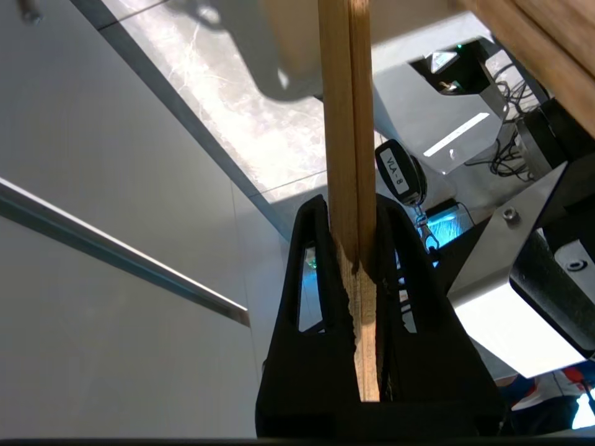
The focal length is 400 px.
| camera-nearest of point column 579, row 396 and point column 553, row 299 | Point column 553, row 299. |
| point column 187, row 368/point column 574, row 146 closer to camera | Point column 574, row 146. |
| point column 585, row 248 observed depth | 8.7 inches. |
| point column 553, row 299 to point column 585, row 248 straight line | 2.5 inches. |
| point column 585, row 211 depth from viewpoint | 9.0 inches. |
